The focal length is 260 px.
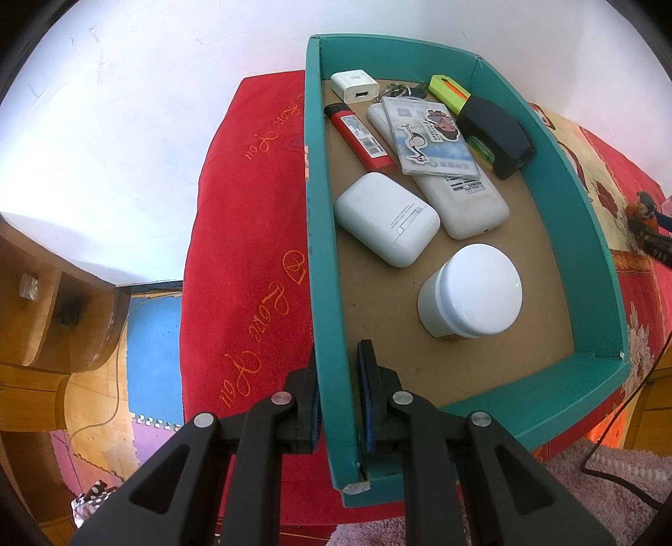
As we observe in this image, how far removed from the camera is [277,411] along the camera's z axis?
7.0 centimetres

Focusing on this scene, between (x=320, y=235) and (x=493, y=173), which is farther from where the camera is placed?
(x=493, y=173)

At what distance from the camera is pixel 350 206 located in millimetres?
129

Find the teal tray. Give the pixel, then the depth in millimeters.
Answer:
[323, 235], 95 millimeters

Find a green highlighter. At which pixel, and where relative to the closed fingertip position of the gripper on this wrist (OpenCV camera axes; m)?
(449, 90), offset (0.113, -0.225, 0.057)

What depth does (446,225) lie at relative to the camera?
14.1 centimetres

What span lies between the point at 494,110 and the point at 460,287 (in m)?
0.167

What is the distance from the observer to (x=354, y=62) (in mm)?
189

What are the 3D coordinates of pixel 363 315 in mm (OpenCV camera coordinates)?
(14, 18, 136)

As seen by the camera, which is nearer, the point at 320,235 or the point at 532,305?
the point at 320,235

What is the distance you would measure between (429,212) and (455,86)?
19.3cm

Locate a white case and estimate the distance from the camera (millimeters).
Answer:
[386,219], 125 millimeters

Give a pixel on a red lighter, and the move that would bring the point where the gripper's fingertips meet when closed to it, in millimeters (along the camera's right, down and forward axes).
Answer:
(361, 138), offset (17, -134, 29)

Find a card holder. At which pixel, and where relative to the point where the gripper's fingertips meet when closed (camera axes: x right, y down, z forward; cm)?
(429, 134), offset (6.4, -13.7, 1.9)

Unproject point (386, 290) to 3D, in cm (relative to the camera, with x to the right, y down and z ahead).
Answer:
(2.7, 0.5, 13.8)

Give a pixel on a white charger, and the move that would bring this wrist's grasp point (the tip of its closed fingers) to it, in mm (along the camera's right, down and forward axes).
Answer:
(355, 86), offset (16, -201, 43)

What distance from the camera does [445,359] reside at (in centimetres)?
12.7

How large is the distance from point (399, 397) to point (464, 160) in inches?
5.98

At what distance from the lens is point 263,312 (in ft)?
0.527

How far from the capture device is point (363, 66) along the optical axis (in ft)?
0.638

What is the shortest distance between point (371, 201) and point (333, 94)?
0.147 m

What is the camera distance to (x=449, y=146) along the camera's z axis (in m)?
0.147
